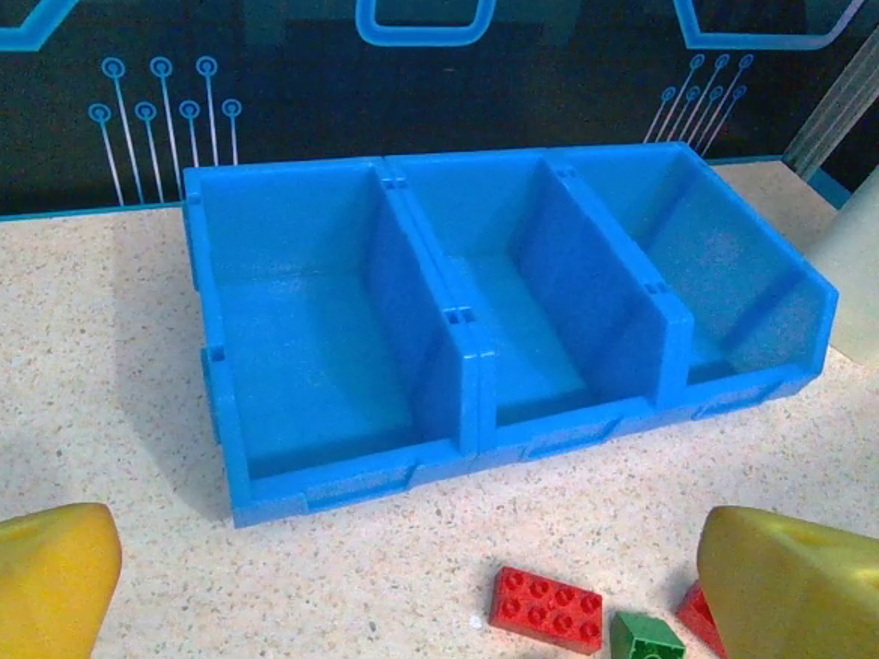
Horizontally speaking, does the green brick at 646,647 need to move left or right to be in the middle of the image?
left
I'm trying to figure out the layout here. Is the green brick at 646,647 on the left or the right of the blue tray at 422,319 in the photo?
right
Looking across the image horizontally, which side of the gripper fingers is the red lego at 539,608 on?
right
